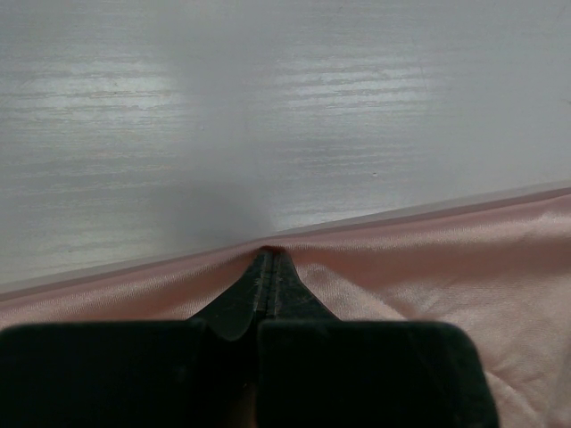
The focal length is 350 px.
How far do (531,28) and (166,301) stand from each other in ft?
0.594

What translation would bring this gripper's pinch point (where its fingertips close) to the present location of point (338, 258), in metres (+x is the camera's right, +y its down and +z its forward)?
(0.028, 0.001, 0.003)

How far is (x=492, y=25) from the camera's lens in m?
0.133

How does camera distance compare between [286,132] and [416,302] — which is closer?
[286,132]

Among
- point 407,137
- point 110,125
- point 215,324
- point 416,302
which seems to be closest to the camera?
point 215,324

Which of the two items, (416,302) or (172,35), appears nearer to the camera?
(172,35)

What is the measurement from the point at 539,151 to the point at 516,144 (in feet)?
0.044

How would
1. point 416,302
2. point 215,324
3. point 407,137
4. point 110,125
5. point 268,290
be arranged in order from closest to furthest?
point 215,324 < point 268,290 < point 110,125 < point 407,137 < point 416,302

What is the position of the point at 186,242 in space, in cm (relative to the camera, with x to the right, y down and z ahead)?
(-4.1, 0.9, 14.1)

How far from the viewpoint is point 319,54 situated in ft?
0.411

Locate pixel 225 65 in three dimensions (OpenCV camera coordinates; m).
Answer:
(-0.022, -0.053, 0.121)

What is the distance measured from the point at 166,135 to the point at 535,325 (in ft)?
0.708

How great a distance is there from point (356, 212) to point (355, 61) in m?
0.060

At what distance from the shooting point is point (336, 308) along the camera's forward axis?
16.5 centimetres

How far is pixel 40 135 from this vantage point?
117 millimetres

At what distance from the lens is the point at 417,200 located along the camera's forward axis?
0.154 m

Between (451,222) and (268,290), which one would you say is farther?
(451,222)

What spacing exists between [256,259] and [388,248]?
0.063m

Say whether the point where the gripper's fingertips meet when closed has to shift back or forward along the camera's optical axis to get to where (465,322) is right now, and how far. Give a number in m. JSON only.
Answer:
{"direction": "forward", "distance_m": 0.036}

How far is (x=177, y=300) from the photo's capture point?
0.140 m

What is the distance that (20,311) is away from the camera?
130mm

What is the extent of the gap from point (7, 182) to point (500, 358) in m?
0.253

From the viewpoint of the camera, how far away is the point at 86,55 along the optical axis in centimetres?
11.2

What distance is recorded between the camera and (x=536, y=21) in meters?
0.136

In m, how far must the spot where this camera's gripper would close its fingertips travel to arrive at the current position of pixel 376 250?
0.045

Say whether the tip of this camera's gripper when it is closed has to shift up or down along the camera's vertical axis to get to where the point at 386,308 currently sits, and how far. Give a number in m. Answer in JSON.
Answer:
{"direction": "down", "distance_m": 0.028}

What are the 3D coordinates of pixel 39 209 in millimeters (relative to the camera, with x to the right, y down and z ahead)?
(-90, -3, 126)
